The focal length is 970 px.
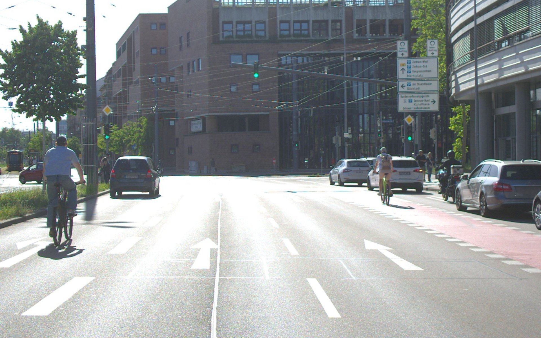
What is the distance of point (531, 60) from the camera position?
1454 inches

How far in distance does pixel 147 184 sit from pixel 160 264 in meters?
21.6

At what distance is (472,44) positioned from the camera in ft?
153

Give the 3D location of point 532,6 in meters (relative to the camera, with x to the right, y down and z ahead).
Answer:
(10.15, -6.10, 37.18)

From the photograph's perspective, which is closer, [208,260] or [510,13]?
[208,260]

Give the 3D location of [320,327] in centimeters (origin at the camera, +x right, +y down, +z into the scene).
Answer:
(48, 147, 883)

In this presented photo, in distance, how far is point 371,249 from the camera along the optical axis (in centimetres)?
1640

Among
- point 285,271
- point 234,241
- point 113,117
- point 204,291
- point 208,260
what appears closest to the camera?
point 204,291

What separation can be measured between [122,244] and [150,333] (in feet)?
27.7

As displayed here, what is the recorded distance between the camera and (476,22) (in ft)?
153

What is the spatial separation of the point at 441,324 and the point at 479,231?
38.6 ft

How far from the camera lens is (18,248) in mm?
15846

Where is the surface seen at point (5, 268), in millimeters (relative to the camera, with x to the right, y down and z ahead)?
(-3551, 1382, 13044)

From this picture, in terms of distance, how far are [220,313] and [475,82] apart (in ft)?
145

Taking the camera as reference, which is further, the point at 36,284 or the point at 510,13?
the point at 510,13

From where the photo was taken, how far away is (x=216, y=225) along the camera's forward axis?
21.5m

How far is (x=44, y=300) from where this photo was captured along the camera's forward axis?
10.2 meters

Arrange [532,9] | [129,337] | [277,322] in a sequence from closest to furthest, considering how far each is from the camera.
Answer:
1. [129,337]
2. [277,322]
3. [532,9]

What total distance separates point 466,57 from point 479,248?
3334 cm

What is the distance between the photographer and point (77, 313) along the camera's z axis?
9.40 metres

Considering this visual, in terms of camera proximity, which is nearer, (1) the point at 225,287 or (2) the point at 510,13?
(1) the point at 225,287

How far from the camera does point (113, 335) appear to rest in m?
8.35

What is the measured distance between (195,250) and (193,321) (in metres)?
6.72
